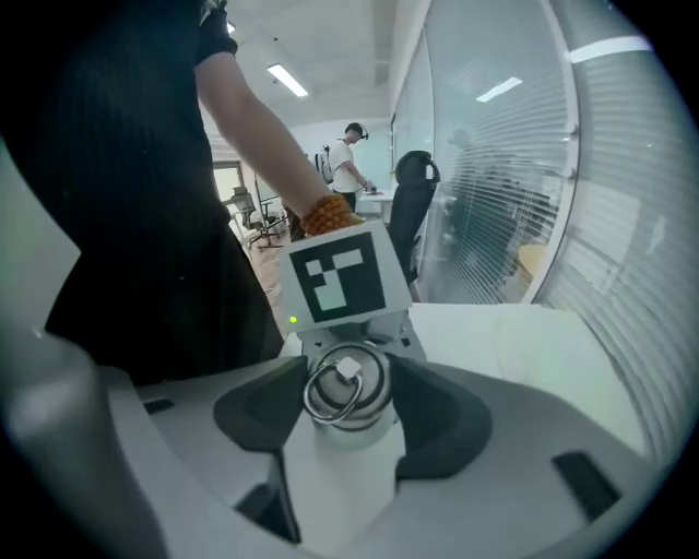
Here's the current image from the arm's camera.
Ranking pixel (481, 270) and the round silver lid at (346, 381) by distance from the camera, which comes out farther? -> pixel (481, 270)
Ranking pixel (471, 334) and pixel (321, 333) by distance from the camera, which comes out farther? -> pixel (471, 334)
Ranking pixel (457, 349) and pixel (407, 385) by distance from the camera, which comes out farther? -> pixel (457, 349)
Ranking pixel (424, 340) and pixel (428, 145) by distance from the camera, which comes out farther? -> pixel (428, 145)
